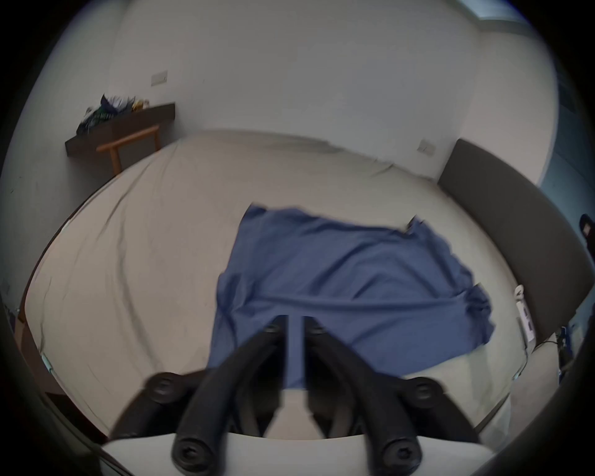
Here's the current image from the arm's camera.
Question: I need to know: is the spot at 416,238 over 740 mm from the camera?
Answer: No

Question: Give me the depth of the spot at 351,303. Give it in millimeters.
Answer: 274 mm

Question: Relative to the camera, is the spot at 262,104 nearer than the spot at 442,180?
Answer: Yes

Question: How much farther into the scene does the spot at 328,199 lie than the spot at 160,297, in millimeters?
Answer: 312 mm

